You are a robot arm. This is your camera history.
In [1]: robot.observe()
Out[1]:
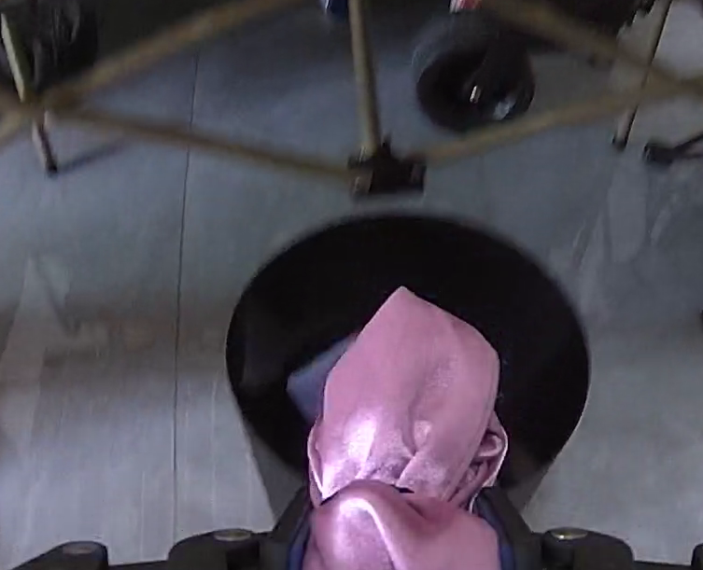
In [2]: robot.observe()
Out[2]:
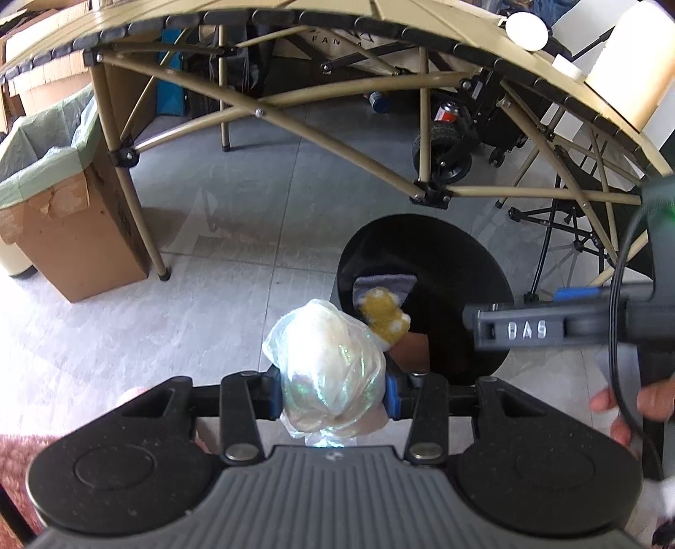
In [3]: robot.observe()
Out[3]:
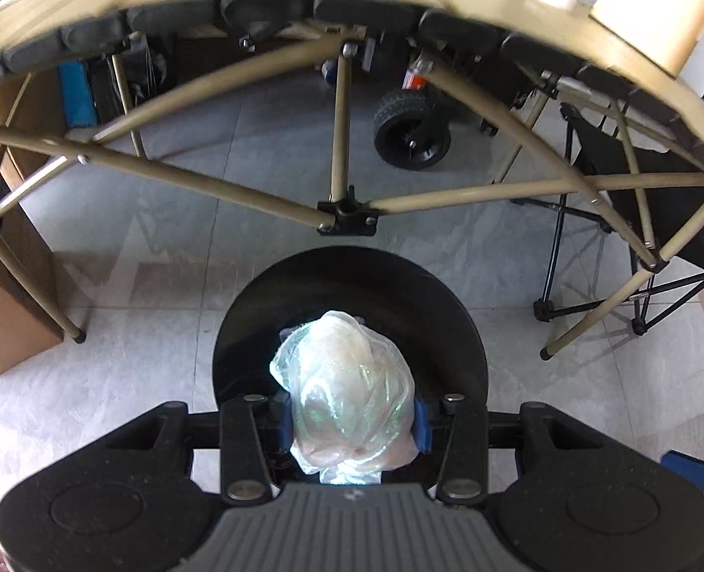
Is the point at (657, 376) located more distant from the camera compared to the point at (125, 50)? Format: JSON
{"result": true}
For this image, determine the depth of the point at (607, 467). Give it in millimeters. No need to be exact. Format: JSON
{"result_mm": 55}
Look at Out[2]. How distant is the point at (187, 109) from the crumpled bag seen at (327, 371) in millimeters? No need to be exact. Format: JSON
{"result_mm": 1058}
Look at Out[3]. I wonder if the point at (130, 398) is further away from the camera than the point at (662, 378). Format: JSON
{"result": false}
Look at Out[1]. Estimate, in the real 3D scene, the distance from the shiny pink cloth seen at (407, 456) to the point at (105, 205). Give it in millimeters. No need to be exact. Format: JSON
{"result_mm": 839}
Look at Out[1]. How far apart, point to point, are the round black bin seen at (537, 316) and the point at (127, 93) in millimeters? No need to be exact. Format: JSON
{"result_mm": 835}
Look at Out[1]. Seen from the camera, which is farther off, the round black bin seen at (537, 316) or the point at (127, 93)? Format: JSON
{"result": "point at (127, 93)"}
